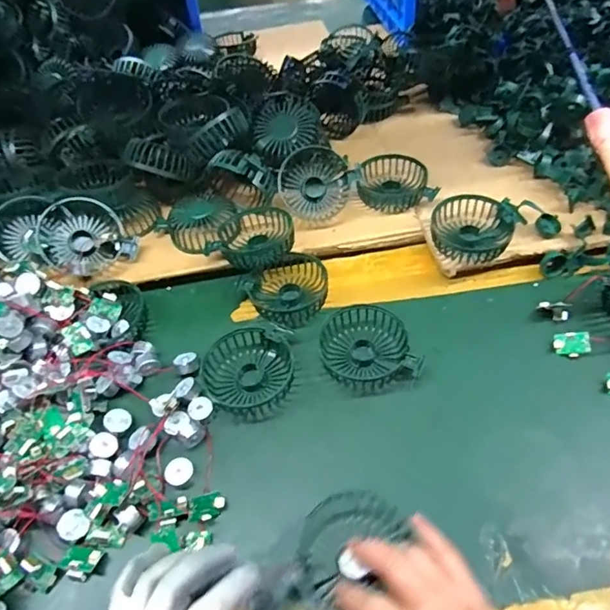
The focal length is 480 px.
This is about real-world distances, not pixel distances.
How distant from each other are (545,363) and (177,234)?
0.442m

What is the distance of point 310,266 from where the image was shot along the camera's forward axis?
1.876 feet

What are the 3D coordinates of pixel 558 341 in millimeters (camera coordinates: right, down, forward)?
(251, 36, 468)

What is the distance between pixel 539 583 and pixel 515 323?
0.247 metres

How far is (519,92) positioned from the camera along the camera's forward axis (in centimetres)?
65.9

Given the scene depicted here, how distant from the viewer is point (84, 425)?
0.449 metres

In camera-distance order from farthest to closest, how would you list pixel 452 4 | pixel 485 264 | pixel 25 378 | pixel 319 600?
1. pixel 452 4
2. pixel 485 264
3. pixel 25 378
4. pixel 319 600

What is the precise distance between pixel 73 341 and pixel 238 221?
0.766ft

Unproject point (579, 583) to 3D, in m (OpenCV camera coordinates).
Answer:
(0.200, 0.202, 0.345)

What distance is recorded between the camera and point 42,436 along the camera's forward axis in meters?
0.434

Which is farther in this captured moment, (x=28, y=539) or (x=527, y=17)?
(x=527, y=17)

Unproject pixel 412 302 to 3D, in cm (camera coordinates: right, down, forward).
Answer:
(11.9, -0.3, 52.5)

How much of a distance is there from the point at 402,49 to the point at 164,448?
27.54 inches

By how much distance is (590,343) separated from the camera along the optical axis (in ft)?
1.508

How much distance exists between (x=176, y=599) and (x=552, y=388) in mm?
362

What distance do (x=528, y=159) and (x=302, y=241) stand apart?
33.6 centimetres

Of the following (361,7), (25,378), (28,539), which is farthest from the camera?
(361,7)

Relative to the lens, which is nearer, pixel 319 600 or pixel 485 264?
pixel 319 600

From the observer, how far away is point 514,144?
2.125 feet

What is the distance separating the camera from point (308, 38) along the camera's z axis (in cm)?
100.8

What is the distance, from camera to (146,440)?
437 mm

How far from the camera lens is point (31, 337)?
0.492 m

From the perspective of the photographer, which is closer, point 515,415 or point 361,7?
point 515,415
